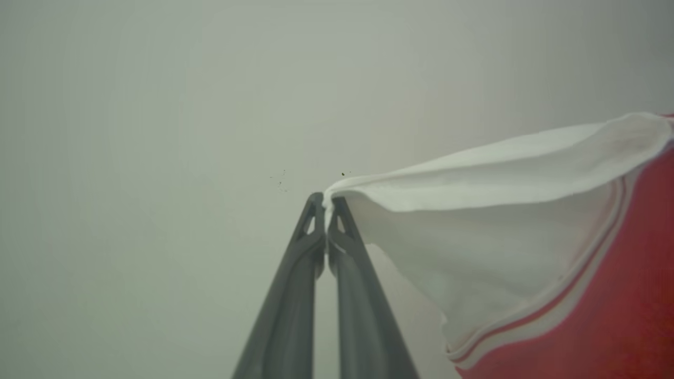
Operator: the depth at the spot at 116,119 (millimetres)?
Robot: Its depth is about 334 millimetres.
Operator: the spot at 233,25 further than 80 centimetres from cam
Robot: No
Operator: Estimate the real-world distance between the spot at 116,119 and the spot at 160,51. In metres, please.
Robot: Somewhere around 0.107 metres.
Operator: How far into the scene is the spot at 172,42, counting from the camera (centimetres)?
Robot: Somewhere near 34.0 centimetres.
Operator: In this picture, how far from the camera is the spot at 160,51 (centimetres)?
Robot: About 33.9 centimetres from the camera.
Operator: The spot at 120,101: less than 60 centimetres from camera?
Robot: Yes
